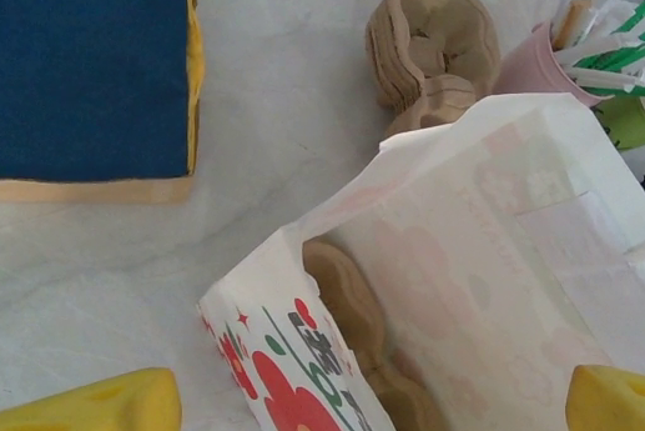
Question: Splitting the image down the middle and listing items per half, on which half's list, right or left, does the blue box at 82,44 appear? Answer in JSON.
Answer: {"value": "left"}

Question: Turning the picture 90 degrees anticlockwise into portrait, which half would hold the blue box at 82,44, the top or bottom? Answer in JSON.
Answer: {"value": "bottom"}

